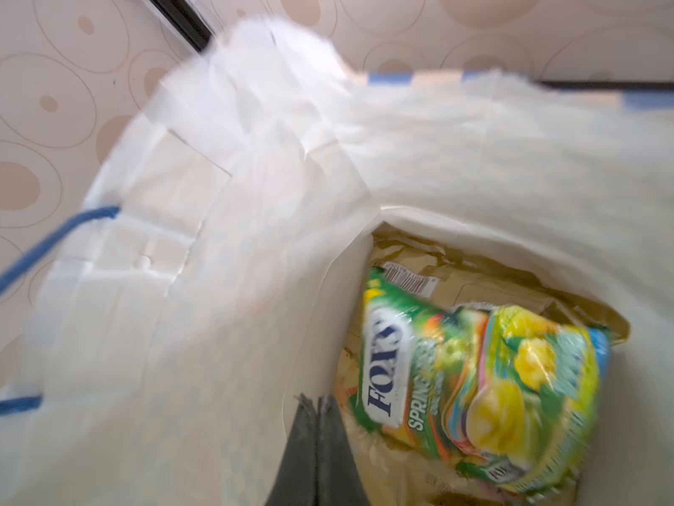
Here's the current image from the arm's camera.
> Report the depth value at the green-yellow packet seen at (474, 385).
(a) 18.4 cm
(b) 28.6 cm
(a) 18.4 cm
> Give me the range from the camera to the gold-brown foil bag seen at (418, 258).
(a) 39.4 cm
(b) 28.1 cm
(b) 28.1 cm
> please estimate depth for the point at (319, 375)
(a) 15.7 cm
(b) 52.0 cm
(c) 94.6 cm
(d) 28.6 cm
(d) 28.6 cm
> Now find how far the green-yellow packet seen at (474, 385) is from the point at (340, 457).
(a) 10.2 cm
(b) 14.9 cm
(b) 14.9 cm
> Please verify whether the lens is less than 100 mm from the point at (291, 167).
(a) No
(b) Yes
(a) No
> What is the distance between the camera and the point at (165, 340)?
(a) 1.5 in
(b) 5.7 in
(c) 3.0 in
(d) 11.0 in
(b) 5.7 in
